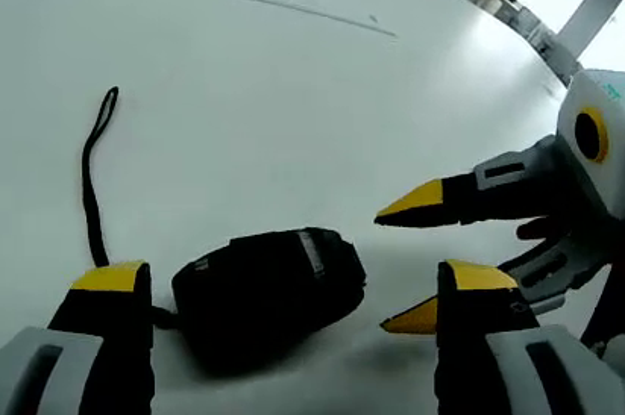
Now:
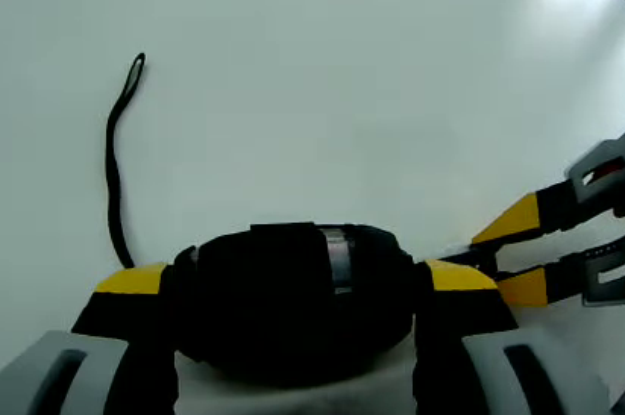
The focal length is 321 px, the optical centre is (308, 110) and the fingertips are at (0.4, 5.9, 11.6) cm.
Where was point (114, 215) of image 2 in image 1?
[95, 238]
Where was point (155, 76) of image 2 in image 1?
[127, 109]
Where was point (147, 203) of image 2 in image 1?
[125, 225]
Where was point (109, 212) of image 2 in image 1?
[89, 235]
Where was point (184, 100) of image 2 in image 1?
[154, 138]
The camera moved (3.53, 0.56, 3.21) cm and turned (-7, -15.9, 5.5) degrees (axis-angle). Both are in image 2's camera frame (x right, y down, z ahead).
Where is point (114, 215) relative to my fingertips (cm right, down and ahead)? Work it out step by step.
Same point in image 1: (95, 238)
Lens distortion: significant, but it mostly cancels in the depth
Corrected for the turn = (95, 238) rotated by (7, 15.9, -5.5) degrees = (220, 195)
Parallax in x = 220 - 114 = 106 px
Pixels from centre = 220 - 308 = -88 px
Depth = (focal length * move right - pixels from centre * move ahead) / parallax = (321 * 3.53 - (-88) * 3.21) / 106 = (1133.13 - (-282.48)) / 106 = 1415.61 / 106 = 13.4 cm
Right of the camera ~ -9.8 cm
Down from the camera ~ 5.3 cm
Offset = (right, down, depth) - fingertips = (-9.8, 5.3, 13.4) - (0.4, 5.9, 11.6) = (-10.2, -0.6, 1.8) cm
Between the fingers? no
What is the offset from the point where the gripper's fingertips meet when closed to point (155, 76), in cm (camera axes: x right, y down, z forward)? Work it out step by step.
Same point in image 1: (127, 109)
Lens distortion: too large to triangulate
Depth ~ 20.9 cm
Right of the camera ~ -10.9 cm
Down from the camera ~ -2.4 cm
Offset = (right, down, depth) - fingertips = (-10.9, -2.4, 20.9) - (0.4, 5.9, 11.6) = (-11.3, -8.3, 9.3) cm
Between the fingers? no
